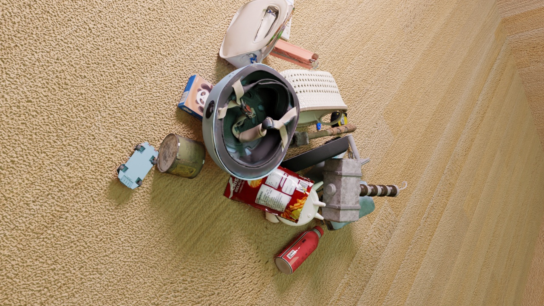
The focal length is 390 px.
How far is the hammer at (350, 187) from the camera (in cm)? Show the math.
Edge pixels: (322, 191), (399, 191)
Actual span across the line of sight ≈ 22.8 cm
Span in the image = 399 − 322 = 77 px
Distance = focal length × actual span ÷ span in the image = 390 × 22.8 ÷ 77 = 115.5 cm
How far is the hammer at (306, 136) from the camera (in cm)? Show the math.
Edge pixels: (291, 140), (356, 126)
Actual span across the line of sight ≈ 20.1 cm
Span in the image = √((356 − 291)² + (140 − 126)²) = 66 px
Distance = focal length × actual span ÷ span in the image = 390 × 20.1 ÷ 66 = 118.8 cm
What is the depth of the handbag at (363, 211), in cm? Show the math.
Edge pixels: (366, 183), (328, 229)
Actual span across the line of sight ≈ 18.9 cm
Span in the image = √((366 − 328)² + (229 − 183)²) = 60 px
Distance = focal length × actual span ÷ span in the image = 390 × 18.9 ÷ 60 = 122.8 cm
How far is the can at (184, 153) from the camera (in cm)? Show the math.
Edge pixels: (158, 150), (204, 162)
Actual span across the line of sight ≈ 10.5 cm
Span in the image = √((204 − 158)² + (162 − 150)²) = 48 px
Distance = focal length × actual span ÷ span in the image = 390 × 10.5 ÷ 48 = 85.3 cm
